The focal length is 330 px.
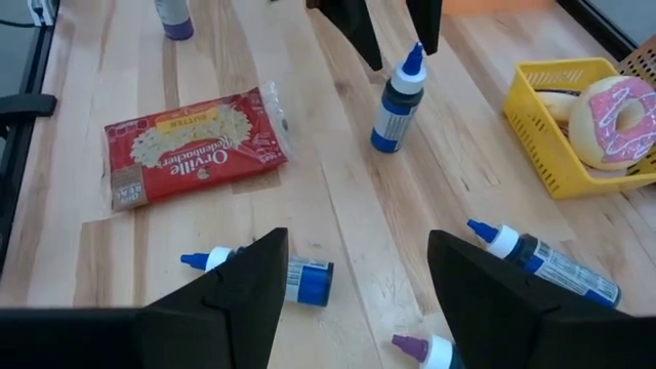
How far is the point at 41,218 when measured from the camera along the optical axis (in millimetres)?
290

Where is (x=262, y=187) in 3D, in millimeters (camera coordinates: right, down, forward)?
(-63, 0, 322)

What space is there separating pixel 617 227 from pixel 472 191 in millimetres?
146

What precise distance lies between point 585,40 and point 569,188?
1.049 ft

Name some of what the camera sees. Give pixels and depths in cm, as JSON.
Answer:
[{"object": "red popcorn bag", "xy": [195, 154], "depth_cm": 31.9}]

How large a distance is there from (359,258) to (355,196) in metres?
0.063

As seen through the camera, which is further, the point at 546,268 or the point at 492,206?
the point at 492,206

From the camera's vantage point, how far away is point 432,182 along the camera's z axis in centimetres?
33.8

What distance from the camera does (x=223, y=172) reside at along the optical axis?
311 millimetres

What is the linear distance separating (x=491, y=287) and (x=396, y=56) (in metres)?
0.416

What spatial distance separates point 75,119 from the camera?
1.141ft

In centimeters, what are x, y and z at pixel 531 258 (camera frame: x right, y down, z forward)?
(16.6, 5.9, 27.0)

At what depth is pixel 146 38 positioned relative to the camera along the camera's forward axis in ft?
1.380

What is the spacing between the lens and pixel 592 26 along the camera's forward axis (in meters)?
0.493

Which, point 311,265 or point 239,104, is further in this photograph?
point 239,104

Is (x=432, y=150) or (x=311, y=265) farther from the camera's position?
(x=432, y=150)

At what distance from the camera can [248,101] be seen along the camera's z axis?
355 millimetres

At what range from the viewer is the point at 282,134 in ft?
1.140
